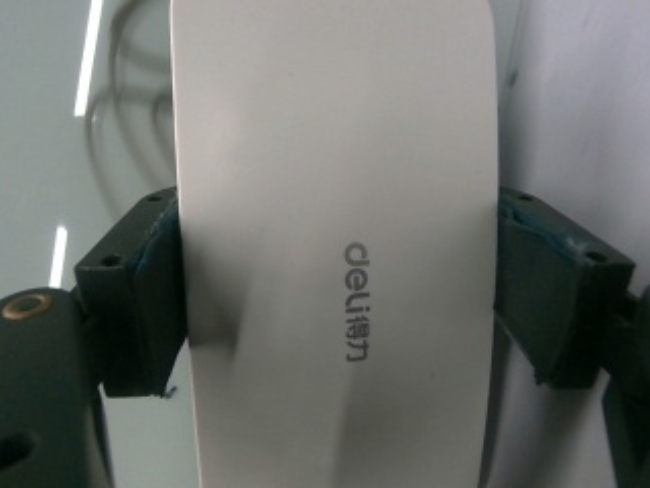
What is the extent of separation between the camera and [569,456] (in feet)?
0.327

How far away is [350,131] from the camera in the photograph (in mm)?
93

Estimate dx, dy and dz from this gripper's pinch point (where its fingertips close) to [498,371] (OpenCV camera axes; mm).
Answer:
(41, 36, 1)

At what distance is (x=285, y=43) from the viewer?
9.1cm

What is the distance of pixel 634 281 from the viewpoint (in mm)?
87

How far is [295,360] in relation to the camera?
9.7cm

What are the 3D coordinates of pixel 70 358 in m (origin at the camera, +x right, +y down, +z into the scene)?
(-0.036, 0.016, 0.060)

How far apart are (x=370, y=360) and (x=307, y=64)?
65mm

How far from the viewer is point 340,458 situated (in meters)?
0.102

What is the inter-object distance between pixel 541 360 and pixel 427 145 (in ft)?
0.158

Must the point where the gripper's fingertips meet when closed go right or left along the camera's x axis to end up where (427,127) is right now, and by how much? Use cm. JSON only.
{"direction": "right", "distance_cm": 2.0}

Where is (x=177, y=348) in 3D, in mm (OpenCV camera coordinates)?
(-31, 22, 92)

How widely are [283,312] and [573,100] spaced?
0.273 ft

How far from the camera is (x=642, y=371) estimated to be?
0.064 meters

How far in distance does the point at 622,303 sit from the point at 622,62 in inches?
2.19

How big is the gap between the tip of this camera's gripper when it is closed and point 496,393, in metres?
0.058

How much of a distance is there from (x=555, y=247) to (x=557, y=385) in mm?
25

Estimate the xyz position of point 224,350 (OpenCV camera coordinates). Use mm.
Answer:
(-22, 23, 96)

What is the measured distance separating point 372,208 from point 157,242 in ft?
0.145

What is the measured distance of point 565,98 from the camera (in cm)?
10.6

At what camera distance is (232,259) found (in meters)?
0.094

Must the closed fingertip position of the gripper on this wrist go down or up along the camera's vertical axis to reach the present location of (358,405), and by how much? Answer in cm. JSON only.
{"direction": "down", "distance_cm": 4.1}
